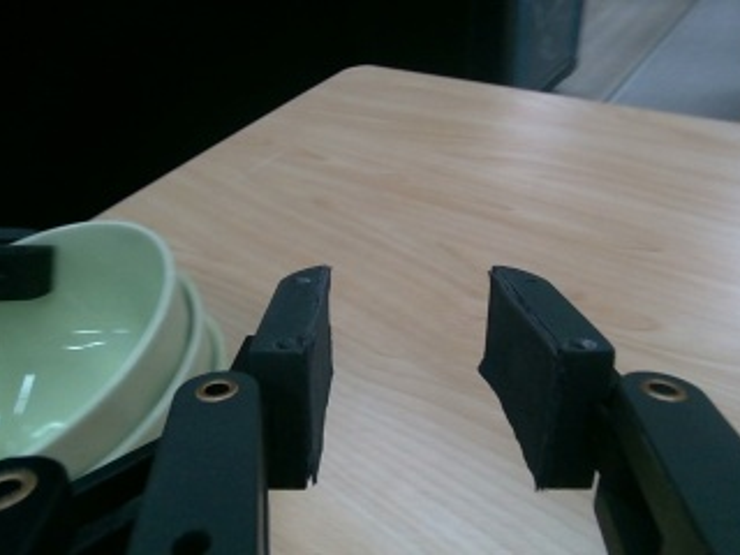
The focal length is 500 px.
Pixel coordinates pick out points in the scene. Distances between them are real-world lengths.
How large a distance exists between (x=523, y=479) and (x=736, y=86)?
2084 millimetres

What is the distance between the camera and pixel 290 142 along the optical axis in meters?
0.484

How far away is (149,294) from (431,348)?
14.7 centimetres

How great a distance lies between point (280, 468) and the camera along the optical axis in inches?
3.01

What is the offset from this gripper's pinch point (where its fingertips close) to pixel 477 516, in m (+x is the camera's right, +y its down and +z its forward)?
(0.037, 0.094, 0.099)

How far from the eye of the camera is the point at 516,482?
8.62 inches

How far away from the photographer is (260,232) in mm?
382

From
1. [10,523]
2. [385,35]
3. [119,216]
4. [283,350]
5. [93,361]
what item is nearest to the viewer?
[10,523]

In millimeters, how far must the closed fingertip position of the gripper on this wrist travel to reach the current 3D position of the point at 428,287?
203

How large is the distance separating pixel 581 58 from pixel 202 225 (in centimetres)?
217.1

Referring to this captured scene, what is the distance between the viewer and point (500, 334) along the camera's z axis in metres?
0.093

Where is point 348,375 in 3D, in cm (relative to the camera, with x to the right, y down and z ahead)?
(-1.2, 5.3, 27.3)

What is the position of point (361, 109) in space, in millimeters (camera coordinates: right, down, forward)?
(-8, -173, 517)

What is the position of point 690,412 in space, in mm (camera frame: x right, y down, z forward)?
(40, 17, 63)

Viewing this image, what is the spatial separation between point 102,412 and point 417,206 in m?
0.276

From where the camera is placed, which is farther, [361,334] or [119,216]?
[119,216]

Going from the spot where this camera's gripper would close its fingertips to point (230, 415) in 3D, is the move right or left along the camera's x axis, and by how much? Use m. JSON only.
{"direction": "left", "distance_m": 0.026}

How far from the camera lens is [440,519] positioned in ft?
0.697

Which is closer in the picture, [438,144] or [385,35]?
[438,144]

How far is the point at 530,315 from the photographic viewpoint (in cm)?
8.2

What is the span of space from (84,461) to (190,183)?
1.144 feet

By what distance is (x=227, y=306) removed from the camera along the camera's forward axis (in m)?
0.327

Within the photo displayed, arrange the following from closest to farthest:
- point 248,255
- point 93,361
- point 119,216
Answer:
point 93,361, point 248,255, point 119,216

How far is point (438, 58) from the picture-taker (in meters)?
1.330

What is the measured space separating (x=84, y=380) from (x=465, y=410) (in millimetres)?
177

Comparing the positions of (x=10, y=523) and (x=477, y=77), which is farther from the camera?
(x=477, y=77)

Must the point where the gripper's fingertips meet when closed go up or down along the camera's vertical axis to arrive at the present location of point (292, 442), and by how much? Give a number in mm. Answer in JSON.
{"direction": "down", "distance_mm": 18}
